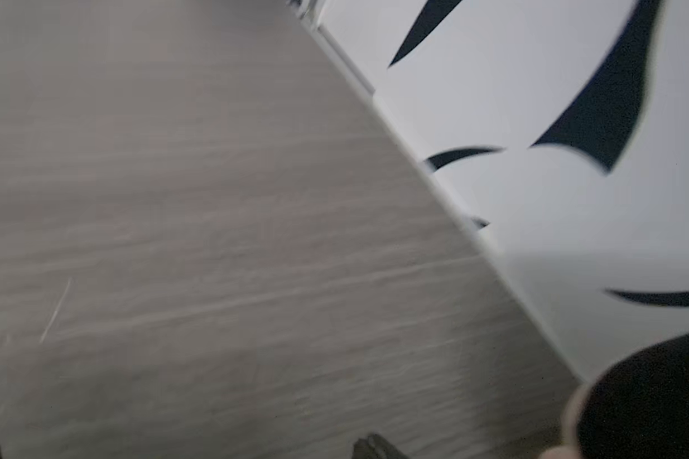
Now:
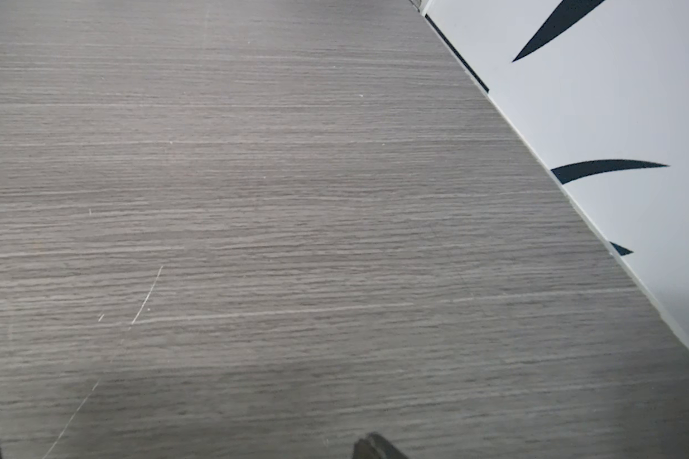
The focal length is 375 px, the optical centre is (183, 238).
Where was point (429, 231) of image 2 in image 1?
[317, 223]
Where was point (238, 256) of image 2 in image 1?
[144, 265]
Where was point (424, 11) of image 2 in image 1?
[317, 23]
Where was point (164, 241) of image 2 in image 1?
[72, 257]
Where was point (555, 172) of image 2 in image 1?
[428, 161]
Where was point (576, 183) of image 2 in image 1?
[443, 169]
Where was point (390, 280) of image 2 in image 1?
[284, 271]
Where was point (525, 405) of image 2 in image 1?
[395, 366]
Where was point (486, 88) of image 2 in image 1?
[370, 91]
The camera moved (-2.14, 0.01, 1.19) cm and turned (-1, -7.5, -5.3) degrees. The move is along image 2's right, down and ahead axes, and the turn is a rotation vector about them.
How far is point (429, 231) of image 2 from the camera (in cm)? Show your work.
Same point in image 1: (317, 223)
Lens distortion: small
With the camera's turn undone = (317, 223) rotated by (1, 7.5, 5.3) degrees = (377, 231)
Shift in x = 377 - 429 = -52 px
Pixels from centre = 377 - 183 = 194 px
Depth = (focal length * move right - pixels from centre * move ahead) / shift = (375 * (-2.14) - 194 * 1.19) / (-52) = (-802.5 - 230.86) / (-52) = -1033.36 / (-52) = 19.9 cm
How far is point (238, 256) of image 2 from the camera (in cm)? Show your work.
Same point in image 1: (144, 265)
Lens distortion: small
With the camera's turn undone = (144, 265) rotated by (1, 7.5, 5.3) degrees = (191, 257)
Shift in x = 191 - 238 = -47 px
Pixels from centre = 191 - 183 = 8 px
Depth = (focal length * move right - pixels from centre * move ahead) / shift = (375 * (-2.14) - 8 * 1.19) / (-47) = (-802.5 - 9.52) / (-47) = -812.02 / (-47) = 17.3 cm
